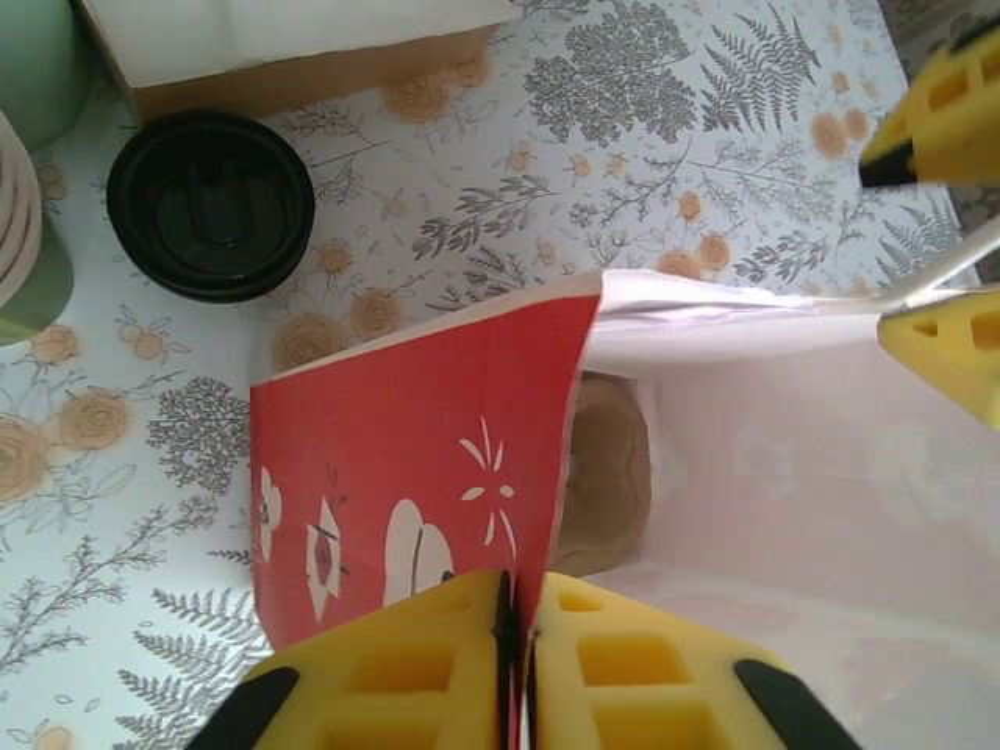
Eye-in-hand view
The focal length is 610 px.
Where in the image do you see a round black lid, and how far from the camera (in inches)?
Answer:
211,203, 12 inches
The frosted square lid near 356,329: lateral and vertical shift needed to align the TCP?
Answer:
I'd need a view that shows the frosted square lid, and this one doesn't.
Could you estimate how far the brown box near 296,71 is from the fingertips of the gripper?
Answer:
Approximately 12 inches.
